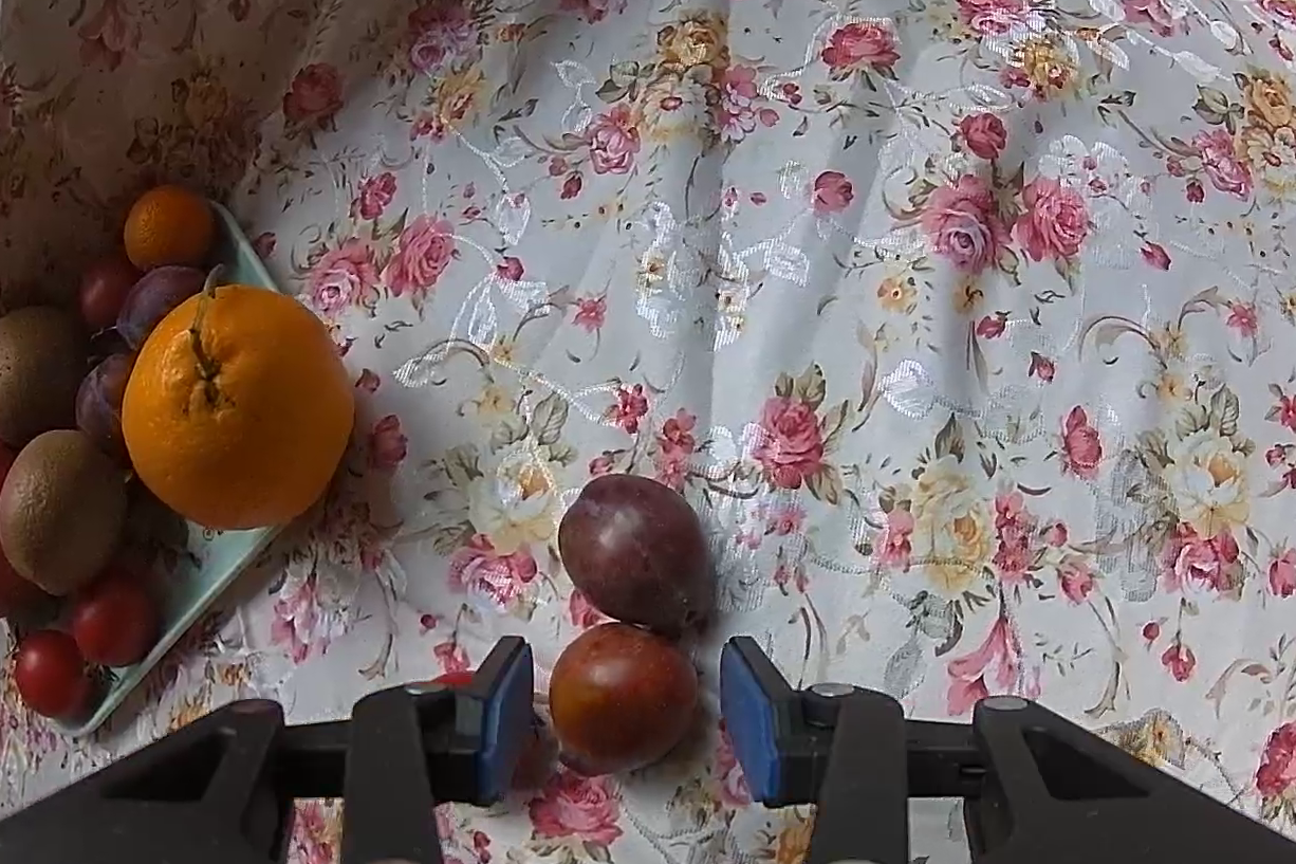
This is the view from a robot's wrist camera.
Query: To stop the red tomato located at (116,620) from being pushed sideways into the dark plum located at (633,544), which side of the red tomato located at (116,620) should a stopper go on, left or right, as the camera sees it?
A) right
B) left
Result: A
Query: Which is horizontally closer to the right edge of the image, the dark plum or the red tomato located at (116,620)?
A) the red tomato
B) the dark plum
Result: B
